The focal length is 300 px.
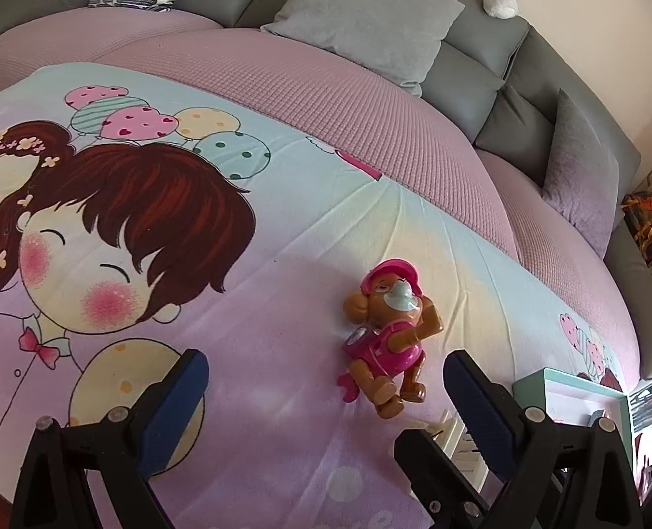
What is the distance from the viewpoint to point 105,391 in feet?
0.302

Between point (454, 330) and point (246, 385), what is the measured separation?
5.76 inches

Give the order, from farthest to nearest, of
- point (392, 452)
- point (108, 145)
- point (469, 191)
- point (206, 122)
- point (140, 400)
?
point (469, 191) > point (206, 122) > point (108, 145) > point (392, 452) > point (140, 400)

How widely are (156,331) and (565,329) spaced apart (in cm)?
41.2

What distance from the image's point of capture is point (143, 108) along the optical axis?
0.195 meters

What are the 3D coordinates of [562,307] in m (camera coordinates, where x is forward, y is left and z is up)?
(0.306, -0.323, -0.057)

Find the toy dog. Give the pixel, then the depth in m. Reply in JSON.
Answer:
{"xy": [388, 334], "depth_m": 0.128}

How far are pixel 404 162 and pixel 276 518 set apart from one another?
36.2 cm

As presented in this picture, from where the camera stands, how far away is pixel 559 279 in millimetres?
401

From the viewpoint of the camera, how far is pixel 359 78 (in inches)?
19.05

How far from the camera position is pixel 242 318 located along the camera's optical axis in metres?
0.137

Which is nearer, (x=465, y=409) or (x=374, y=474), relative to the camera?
(x=465, y=409)

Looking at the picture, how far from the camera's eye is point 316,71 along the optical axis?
1.391ft

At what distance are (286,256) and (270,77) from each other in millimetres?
315

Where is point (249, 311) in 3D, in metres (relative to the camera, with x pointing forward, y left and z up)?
(0.141, 0.037, -0.023)

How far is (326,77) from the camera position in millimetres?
419

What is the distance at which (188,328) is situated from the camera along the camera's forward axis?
123 millimetres

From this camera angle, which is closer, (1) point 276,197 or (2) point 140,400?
(2) point 140,400
